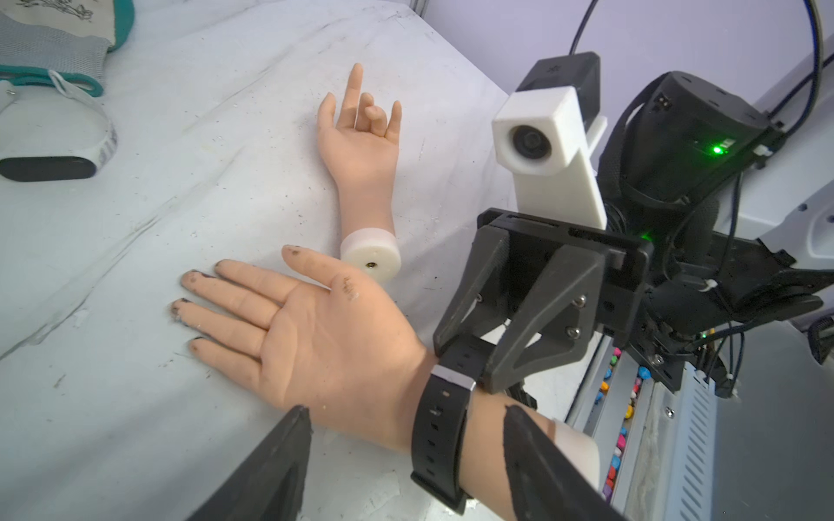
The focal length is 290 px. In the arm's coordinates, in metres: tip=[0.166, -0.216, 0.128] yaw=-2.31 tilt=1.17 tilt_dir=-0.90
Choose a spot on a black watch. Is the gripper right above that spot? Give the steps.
Black watch: at (458, 370)
Spot straight below the gripper: (345, 461)
Offset right in the image ≈ 0.032 m
Offset up in the image ≈ 0.026 m
Image right, in the arm's axes = (cos(yaw), sin(yaw)) = (cos(-2.31), sin(-2.31)) = (-0.674, -0.739)
Image up, in the arm's axes = (-sin(yaw), cos(yaw)) = (0.739, -0.674)
Move = offset right × image right + offset up × image up = 0.032 × (-0.674, -0.739) + 0.026 × (0.739, -0.674) = (-0.002, -0.041) m
Target = tip + move = (0.166, -0.216) + (-0.002, -0.041) = (0.164, -0.257) m
Length of the move = √((-0.002)² + (-0.041)²) = 0.041 m
Lined up (within 0.02 m)? 0.041 ≥ 0.02, so no
